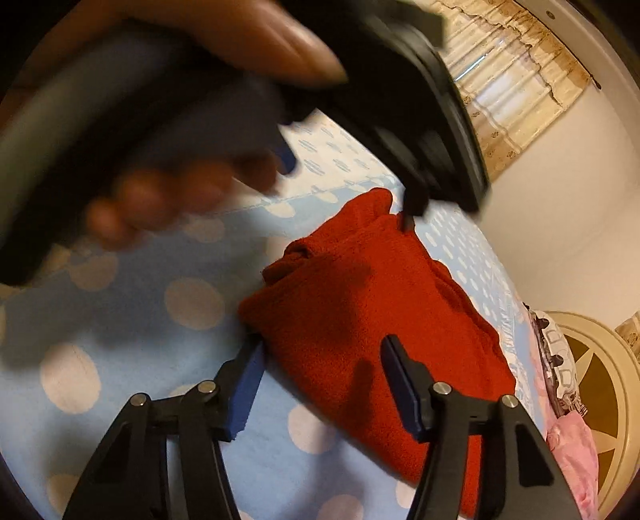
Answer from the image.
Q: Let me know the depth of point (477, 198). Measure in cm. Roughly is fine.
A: 9 cm
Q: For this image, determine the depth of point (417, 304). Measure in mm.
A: 206 mm
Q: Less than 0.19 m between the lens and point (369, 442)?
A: yes
